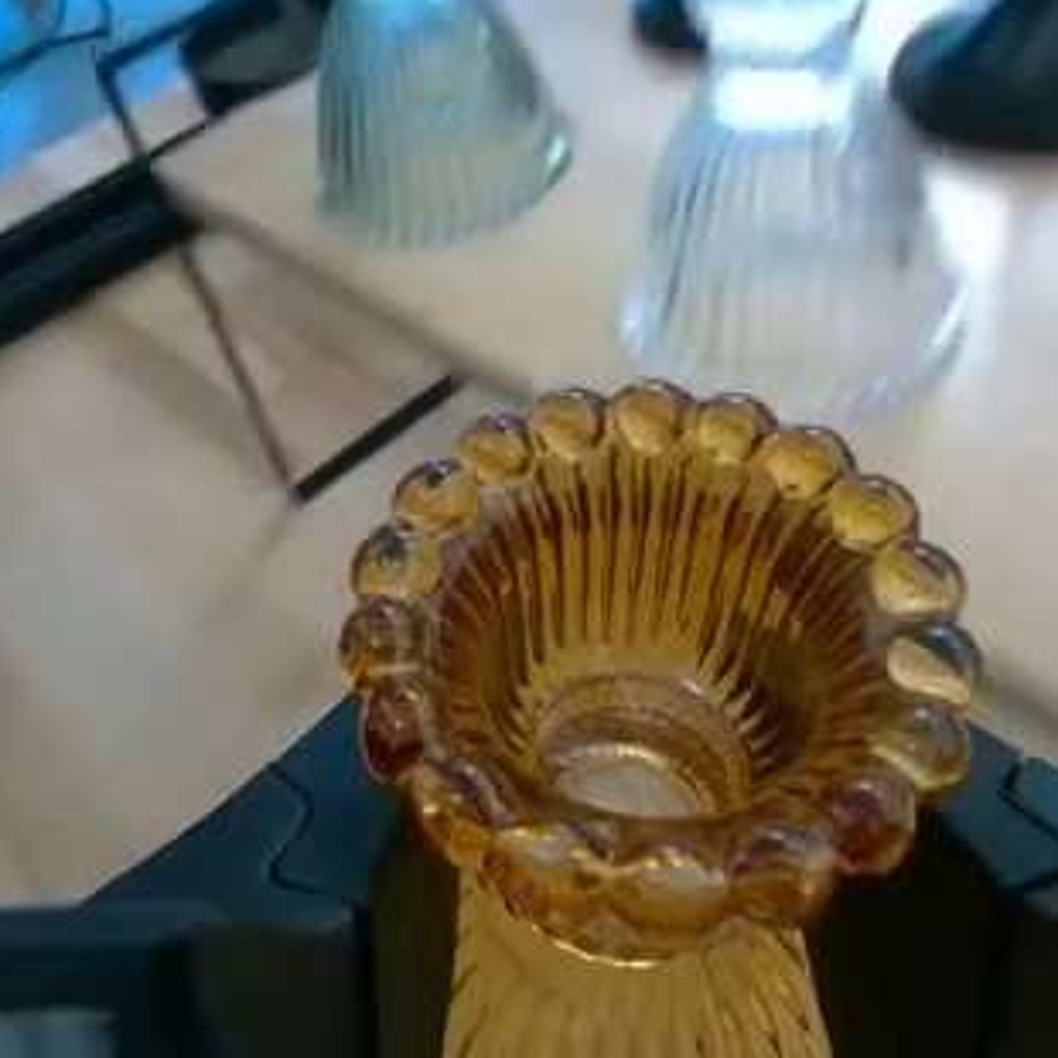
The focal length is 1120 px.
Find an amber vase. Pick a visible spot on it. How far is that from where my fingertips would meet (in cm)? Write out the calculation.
Where the fingertips would meet: at (633, 689), depth ≈ 10.9 cm
Amber vase: at (663, 656), depth ≈ 9.8 cm
Forward = object depth − fingertip depth = 9.8 − 10.9 = -1.1 cm
Right of the fingertips ≈ 0.2 cm
Down from the fingertips ≈ -0.5 cm
Total distance = √(forward² + right² + down²) = √((-1.1)² + 0.2² + (-0.5)²) = 1.2 cm
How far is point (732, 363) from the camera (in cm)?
21.4
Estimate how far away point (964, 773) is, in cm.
7.4
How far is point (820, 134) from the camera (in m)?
0.20
